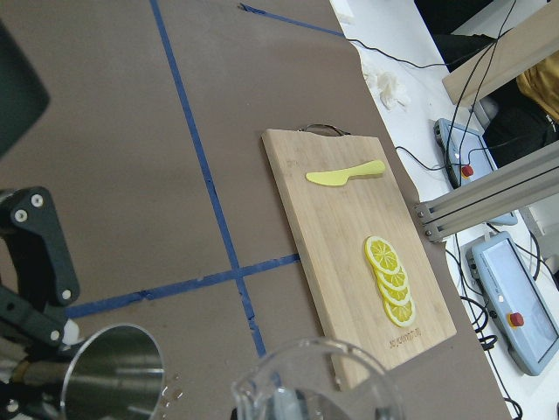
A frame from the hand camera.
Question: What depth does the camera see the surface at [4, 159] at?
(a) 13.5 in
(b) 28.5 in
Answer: (a)

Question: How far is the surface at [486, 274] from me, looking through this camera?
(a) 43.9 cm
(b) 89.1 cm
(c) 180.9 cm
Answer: (b)

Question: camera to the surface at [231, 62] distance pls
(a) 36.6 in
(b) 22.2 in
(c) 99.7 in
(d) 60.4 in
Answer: (b)

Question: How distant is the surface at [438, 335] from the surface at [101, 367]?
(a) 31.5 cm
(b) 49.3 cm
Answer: (b)

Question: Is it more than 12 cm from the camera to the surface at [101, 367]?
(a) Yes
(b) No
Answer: (a)

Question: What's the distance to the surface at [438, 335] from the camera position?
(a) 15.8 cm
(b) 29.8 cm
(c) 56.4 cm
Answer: (c)

